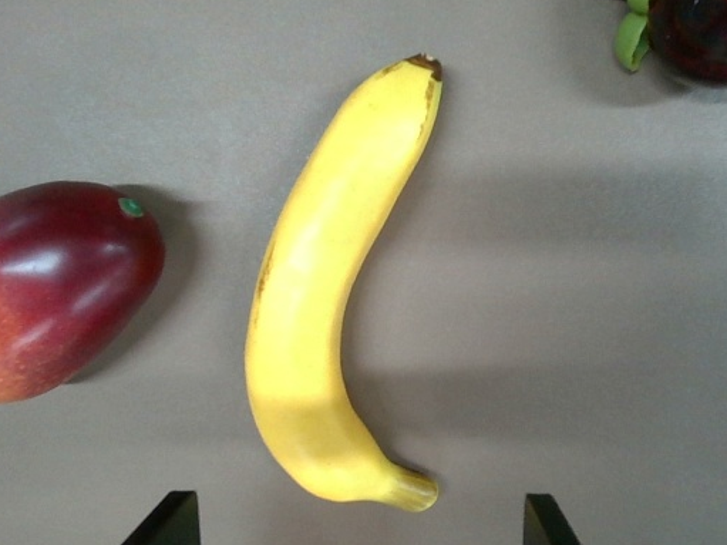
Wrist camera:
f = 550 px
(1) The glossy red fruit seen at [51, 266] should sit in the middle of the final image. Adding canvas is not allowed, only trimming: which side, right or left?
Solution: Right
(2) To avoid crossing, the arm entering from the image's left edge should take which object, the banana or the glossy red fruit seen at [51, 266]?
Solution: The glossy red fruit
